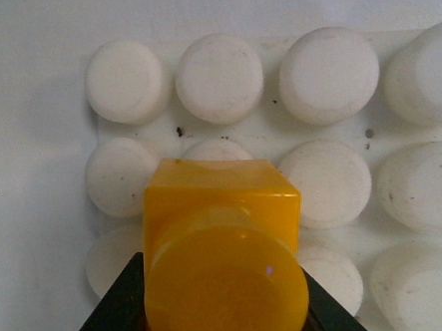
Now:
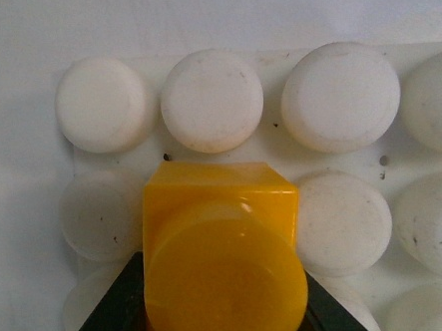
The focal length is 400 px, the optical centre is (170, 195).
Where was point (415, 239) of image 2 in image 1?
[391, 197]
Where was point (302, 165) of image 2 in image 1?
[297, 136]
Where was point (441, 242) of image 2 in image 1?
[412, 198]
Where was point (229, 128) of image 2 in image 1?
[234, 100]
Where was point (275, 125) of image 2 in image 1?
[274, 101]
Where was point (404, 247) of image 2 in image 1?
[382, 205]
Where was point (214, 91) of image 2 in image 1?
[220, 68]
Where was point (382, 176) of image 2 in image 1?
[367, 147]
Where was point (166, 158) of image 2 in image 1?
[179, 131]
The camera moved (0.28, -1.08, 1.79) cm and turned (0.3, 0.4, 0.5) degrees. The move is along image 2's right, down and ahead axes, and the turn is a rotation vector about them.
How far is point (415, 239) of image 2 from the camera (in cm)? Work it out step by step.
Same point in image 1: (391, 197)
Lens distortion: small
Corrected for the turn = (391, 197) rotated by (-0.3, -0.4, -0.5) degrees = (387, 197)
Shift in y = 197 − 239 = -42 px
Pixels from centre = 197 − 195 = 2 px
Depth = (focal length × move down − pixels from centre × move ahead) ÷ shift = (400 × (-1.08) − 2 × 1.79) ÷ (-42) = (-432 − 3.58) ÷ (-42) = -435.58 ÷ (-42) = 10.4 cm
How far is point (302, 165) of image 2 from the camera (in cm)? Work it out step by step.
Same point in image 1: (297, 136)
Lens distortion: small
Corrected for the turn = (297, 136) rotated by (-0.3, -0.4, -0.5) degrees = (293, 137)
Shift in y = 137 − 165 = -28 px
Pixels from centre = 137 − 195 = -58 px
Depth = (focal length × move down − pixels from centre × move ahead) ÷ shift = (400 × (-1.08) − (-58) × 1.79) ÷ (-28) = (-432 − (-103.82)) ÷ (-28) = -328.18 ÷ (-28) = 11.7 cm
